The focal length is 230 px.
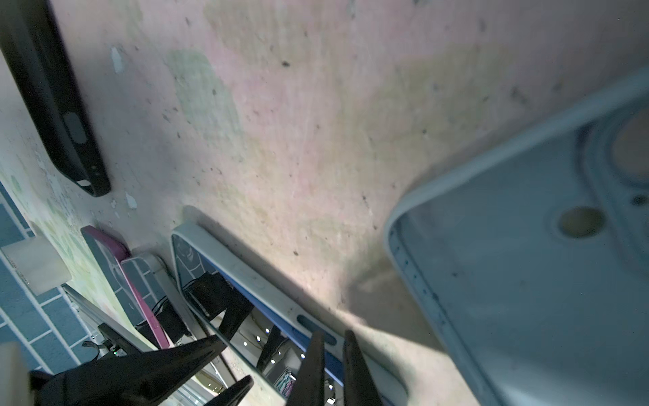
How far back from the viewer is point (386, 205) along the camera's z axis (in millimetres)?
76

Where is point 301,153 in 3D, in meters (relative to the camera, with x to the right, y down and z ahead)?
(-0.008, -0.017, 0.085)

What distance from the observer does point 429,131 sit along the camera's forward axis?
0.205 ft

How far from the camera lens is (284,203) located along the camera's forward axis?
9.8cm

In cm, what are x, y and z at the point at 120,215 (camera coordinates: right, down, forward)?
(-17.2, 1.0, 19.7)

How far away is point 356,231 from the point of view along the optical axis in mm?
85

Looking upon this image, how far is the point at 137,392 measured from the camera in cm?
11.3

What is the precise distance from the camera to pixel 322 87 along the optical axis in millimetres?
73

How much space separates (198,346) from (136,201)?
0.108 m

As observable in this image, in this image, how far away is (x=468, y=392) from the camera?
0.085 meters

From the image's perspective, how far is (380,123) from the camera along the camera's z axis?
0.068 meters

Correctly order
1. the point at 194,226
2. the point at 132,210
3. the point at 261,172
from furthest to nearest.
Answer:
1. the point at 132,210
2. the point at 194,226
3. the point at 261,172

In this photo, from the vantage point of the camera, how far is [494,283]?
67 mm

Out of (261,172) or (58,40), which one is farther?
(58,40)

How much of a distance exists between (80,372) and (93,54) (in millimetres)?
155

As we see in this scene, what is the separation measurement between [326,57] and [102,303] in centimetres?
51.9

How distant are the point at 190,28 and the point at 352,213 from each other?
90 mm

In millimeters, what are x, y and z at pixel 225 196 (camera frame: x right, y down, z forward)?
(-50, -3, 117)

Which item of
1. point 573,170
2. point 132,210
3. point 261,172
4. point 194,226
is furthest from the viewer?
point 132,210

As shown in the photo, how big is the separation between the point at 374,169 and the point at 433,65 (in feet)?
0.097

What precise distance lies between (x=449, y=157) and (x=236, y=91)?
7.9 cm

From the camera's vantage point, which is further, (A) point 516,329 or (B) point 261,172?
(B) point 261,172
